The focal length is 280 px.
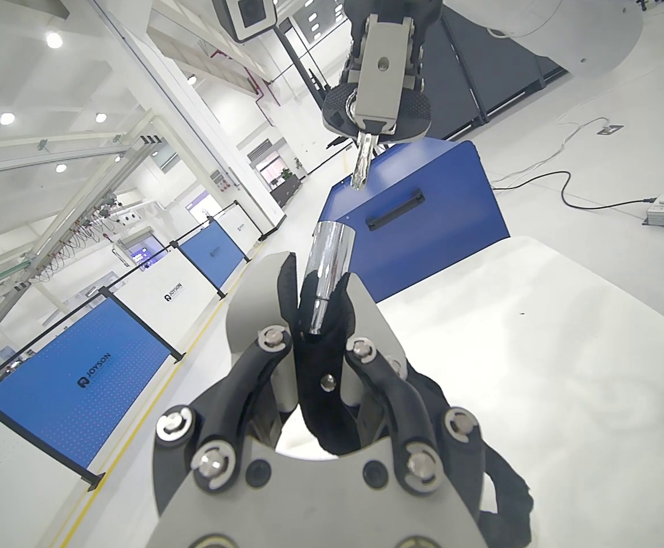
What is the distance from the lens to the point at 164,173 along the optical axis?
5.832m

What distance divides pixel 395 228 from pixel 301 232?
173.73 inches

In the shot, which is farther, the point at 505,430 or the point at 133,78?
the point at 133,78

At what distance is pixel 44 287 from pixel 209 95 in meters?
5.416

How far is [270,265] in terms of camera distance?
0.113 meters

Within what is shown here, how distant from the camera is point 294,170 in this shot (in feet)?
24.909

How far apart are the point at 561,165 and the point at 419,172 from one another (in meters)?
1.950

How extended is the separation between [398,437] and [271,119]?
812.1 cm

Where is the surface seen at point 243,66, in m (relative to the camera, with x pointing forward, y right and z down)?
(6.266, -2.074, -4.877)

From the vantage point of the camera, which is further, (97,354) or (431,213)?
(97,354)

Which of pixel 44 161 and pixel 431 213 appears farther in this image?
pixel 44 161

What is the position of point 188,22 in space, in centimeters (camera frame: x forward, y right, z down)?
(434.5, -242.3, -428.3)

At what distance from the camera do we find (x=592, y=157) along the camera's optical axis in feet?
5.641

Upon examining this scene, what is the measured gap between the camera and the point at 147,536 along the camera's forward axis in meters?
1.250

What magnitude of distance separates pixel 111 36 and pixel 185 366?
5.232 meters

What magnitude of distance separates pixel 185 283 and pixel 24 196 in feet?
11.488

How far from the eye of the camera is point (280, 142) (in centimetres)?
723.8

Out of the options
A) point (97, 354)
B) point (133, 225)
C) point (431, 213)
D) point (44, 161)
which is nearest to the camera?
point (431, 213)

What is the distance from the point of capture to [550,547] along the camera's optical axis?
0.209 m

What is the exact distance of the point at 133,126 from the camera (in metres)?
5.002

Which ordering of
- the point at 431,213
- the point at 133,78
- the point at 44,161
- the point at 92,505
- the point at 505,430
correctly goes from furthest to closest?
the point at 133,78, the point at 44,161, the point at 92,505, the point at 431,213, the point at 505,430

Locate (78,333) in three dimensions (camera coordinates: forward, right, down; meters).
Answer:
(2.443, -2.463, 0.576)

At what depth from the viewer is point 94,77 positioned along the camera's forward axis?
4.174 meters
